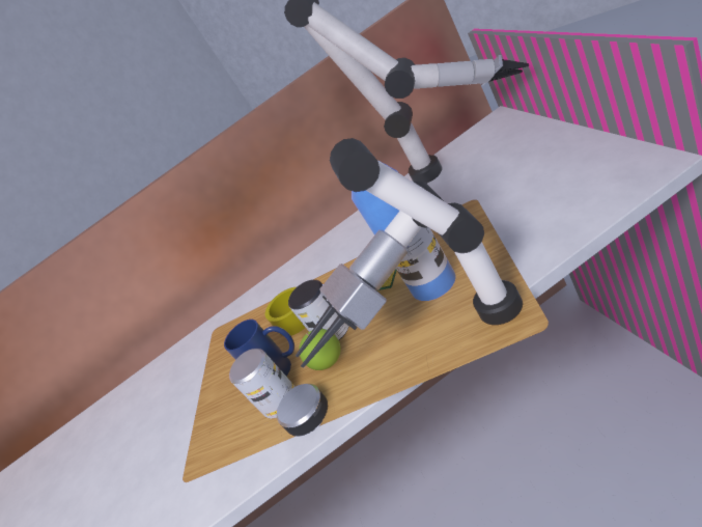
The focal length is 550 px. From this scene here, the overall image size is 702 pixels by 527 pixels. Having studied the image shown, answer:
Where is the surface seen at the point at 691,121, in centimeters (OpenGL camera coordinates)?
(54.1, 22.6, -89.9)

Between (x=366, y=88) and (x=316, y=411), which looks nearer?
(x=316, y=411)

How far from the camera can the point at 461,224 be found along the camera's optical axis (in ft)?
2.52

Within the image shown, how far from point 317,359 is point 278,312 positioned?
246 millimetres

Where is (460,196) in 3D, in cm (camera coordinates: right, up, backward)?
(23.6, 14.4, -119.6)

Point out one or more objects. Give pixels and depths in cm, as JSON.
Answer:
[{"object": "can", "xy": [260, 381], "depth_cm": 92.4}]

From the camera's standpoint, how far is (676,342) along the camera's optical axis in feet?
4.70

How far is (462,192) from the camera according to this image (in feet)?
3.95

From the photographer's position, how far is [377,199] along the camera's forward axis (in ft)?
2.87

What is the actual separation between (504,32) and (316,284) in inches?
27.22

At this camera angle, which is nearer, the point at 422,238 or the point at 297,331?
the point at 422,238

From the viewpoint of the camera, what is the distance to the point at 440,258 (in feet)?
3.18

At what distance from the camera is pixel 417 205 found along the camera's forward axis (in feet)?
2.46

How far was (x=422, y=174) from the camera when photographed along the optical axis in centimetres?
129.1

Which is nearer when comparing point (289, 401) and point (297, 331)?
point (289, 401)

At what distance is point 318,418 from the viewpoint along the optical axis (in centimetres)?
90.2

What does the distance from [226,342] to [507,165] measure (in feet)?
2.26

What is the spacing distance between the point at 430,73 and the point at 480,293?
0.47m
